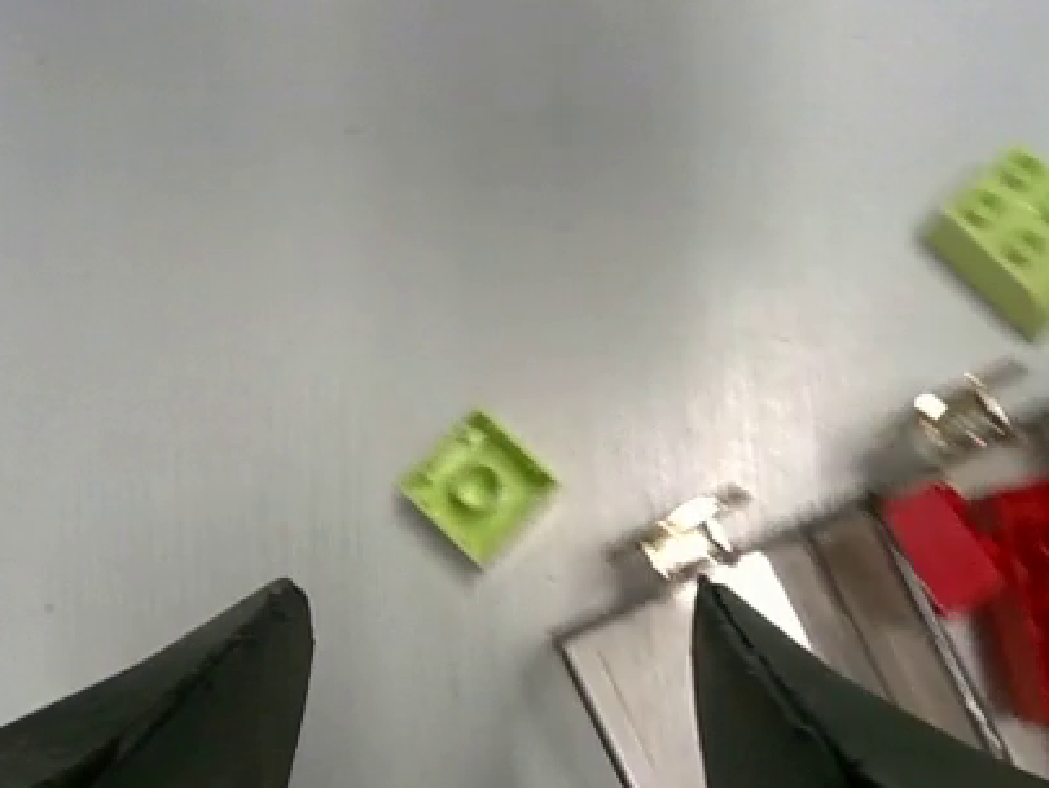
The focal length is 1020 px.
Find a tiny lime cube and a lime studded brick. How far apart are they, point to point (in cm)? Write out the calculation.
Tiny lime cube: at (480, 486), depth ≈ 28.1 cm
Lime studded brick: at (1016, 234), depth ≈ 28.1 cm
Difference across the image ≈ 16.5 cm
Depth difference = 28.1 - 28.1 = 0.0 cm
Total distance = sqrt(difference across the image^2 + depth difference^2) = sqrt(16.5^2 + 0.0^2) = 16.5 cm
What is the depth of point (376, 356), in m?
0.30
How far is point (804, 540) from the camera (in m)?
0.29
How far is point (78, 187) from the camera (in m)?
0.31
